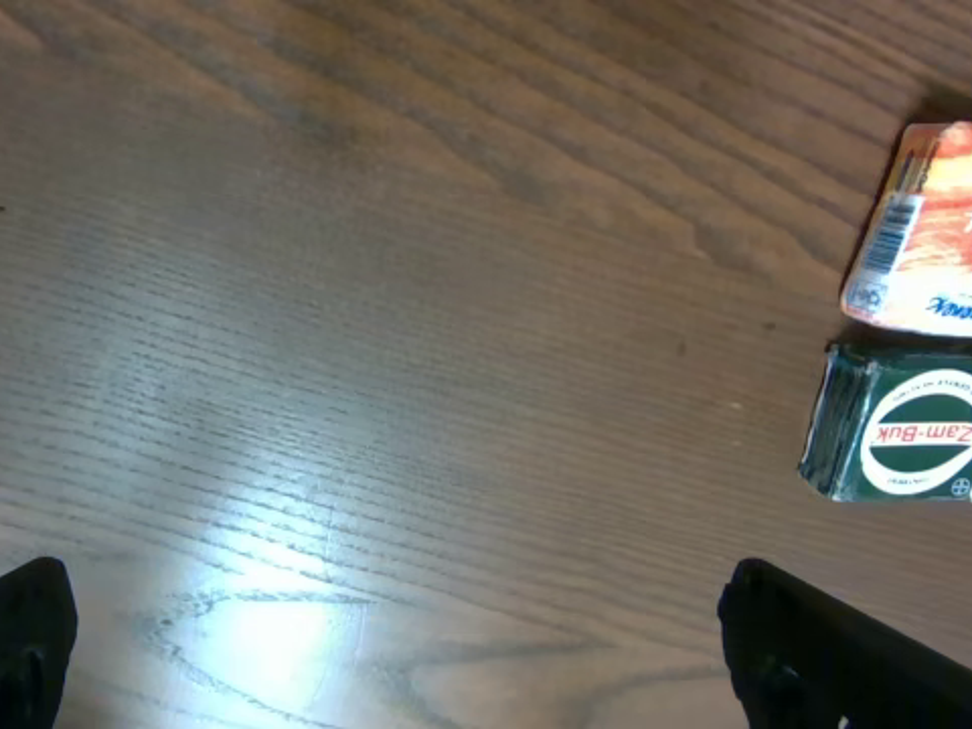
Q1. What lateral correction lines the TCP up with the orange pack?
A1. It comes to 0.20 m to the right.

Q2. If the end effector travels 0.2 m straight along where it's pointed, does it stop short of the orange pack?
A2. No.

